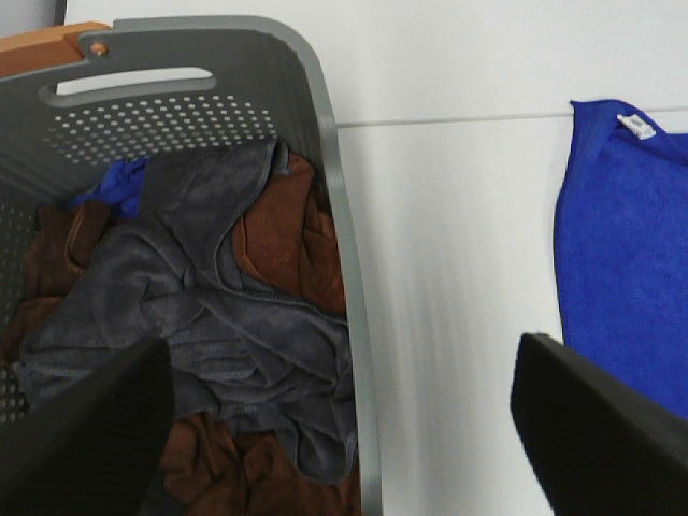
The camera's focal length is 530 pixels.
I want to know how far the grey cloth at x=205, y=324 is from the camera. (Unit: cm) Digits only. 40.3
Range to point x=632, y=216, in cm? Digits only. 46.5
Which sits further from the lens, the brown cloth at x=296, y=242 or point x=667, y=444? brown cloth at x=296, y=242
distance camera point x=167, y=178
(Unit: cm) Digits only. 43.1
Along the viewing direction, how far away is point x=334, y=362, in cm? Digits only. 40.8
Where along the depth axis is point x=323, y=397, counting from the camera, in cm? Digits only. 40.7
How far is point x=554, y=166 from me, looking through this camera, in cm? Digits only. 48.1
Estimate the distance from the camera to point x=232, y=116. (Unit: cm) Digits only. 40.2
